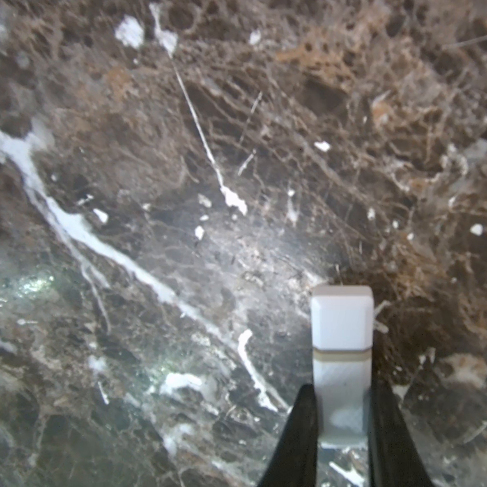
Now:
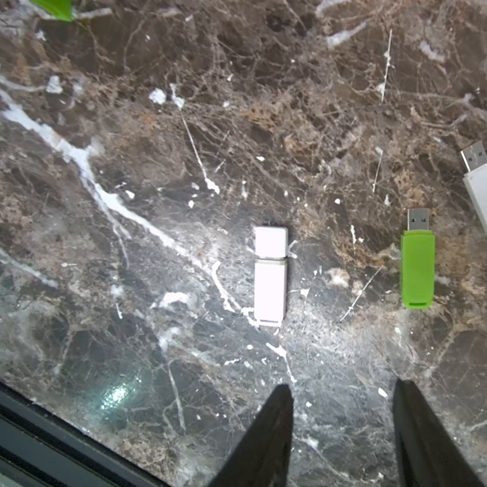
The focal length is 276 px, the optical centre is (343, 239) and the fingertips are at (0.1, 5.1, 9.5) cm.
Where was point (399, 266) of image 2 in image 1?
out of view
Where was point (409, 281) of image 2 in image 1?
out of view
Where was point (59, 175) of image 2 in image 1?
out of view
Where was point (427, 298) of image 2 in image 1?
out of view
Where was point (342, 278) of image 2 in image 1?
[474, 372]
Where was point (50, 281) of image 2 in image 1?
[6, 343]
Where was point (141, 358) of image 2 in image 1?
[141, 460]
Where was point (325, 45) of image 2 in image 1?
out of view
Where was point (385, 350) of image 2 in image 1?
out of view
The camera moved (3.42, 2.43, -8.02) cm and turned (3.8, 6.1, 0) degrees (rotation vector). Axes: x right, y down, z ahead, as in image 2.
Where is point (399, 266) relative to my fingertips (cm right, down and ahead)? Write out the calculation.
Match in image 1: out of view, so can't triangulate
Estimated depth ≈ 16.9 cm
Right of the camera ≈ 3.4 cm
Down from the camera ≈ 1.5 cm
From the fingertips = (right, down, depth) - fingertips = (3.4, 1.5, 16.9) - (0.1, 5.1, 9.5) = (3.3, -3.6, 7.4) cm
Between the fingers? no
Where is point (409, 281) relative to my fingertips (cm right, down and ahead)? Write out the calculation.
Match in image 1: out of view, so can't triangulate
Estimated depth ≈ 16.1 cm
Right of the camera ≈ 3.8 cm
Down from the camera ≈ 2.3 cm
From the fingertips = (right, down, depth) - fingertips = (3.8, 2.3, 16.1) - (0.1, 5.1, 9.5) = (3.7, -2.8, 6.6) cm
Between the fingers? no
